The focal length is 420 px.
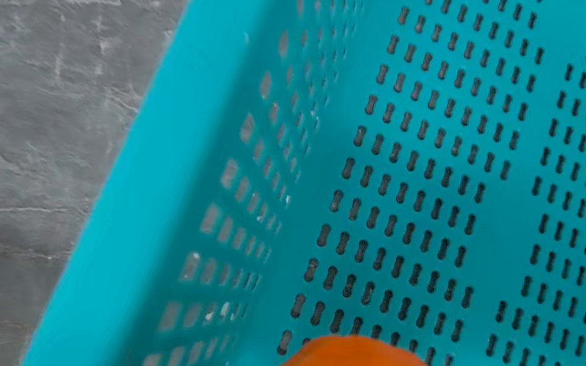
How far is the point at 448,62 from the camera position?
0.643 feet

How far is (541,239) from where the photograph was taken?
0.609 feet

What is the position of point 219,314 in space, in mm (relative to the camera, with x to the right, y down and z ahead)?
(-20, 36, 122)

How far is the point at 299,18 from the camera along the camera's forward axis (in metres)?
0.105

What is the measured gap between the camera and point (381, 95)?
0.191m

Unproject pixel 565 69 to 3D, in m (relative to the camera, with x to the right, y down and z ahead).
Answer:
(0.140, -0.054, 0.202)

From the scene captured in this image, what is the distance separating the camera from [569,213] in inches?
7.44

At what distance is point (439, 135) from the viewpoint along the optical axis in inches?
7.58

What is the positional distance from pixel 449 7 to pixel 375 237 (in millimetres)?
112

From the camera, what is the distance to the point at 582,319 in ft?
0.591

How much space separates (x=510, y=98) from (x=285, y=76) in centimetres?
13.8

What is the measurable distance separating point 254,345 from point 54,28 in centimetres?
14.4

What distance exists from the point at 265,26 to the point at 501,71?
0.515 feet

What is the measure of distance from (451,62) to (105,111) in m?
0.153

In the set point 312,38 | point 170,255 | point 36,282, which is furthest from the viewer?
point 36,282

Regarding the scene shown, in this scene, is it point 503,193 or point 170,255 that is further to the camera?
point 503,193

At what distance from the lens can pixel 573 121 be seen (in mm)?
197

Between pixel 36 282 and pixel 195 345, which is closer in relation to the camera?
pixel 195 345

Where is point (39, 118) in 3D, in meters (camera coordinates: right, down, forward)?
(-0.097, -0.022, 0.183)

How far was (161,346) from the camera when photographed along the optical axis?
0.089m

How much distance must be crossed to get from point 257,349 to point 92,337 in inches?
4.10

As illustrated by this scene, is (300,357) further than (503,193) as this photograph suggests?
No

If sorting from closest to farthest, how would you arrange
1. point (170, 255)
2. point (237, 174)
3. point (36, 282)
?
point (170, 255) < point (237, 174) < point (36, 282)
